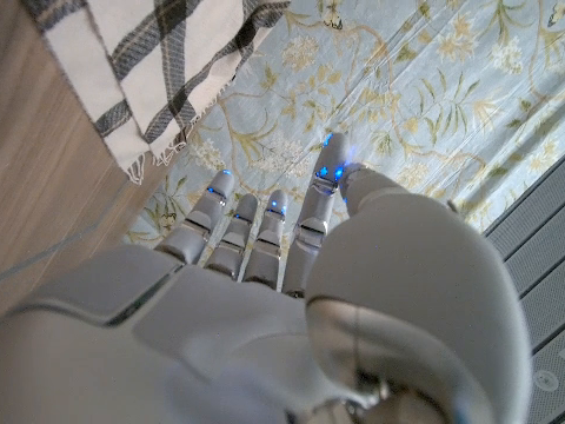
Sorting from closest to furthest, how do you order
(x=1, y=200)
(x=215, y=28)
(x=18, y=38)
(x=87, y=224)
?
(x=18, y=38) < (x=1, y=200) < (x=215, y=28) < (x=87, y=224)

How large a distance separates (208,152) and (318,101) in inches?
12.41

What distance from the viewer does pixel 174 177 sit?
723 millimetres

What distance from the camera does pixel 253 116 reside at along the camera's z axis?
69.4 cm

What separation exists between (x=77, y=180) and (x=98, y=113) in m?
0.100

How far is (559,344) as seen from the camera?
1140mm

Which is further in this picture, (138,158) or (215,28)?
(138,158)

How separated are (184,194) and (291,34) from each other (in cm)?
47.1

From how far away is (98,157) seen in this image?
0.326 meters

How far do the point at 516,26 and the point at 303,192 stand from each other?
25.73 inches

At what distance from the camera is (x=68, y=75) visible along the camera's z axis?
202mm

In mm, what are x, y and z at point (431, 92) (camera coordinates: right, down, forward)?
(392, -290, 703)

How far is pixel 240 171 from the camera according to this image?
2.385 feet

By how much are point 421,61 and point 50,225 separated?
82.6 centimetres

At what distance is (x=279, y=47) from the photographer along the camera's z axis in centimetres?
65.8

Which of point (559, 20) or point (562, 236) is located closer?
point (559, 20)

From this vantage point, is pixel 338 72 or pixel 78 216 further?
pixel 338 72

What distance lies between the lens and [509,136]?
0.740 metres

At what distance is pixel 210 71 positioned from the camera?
45.1 cm

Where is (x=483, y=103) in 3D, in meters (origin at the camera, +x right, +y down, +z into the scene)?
(0.539, -0.270, 0.716)

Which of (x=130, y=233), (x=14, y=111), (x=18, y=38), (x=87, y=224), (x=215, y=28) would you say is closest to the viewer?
(x=18, y=38)

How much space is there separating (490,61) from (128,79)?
846 millimetres

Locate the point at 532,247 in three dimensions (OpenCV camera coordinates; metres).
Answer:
(1.217, 0.163, 1.276)
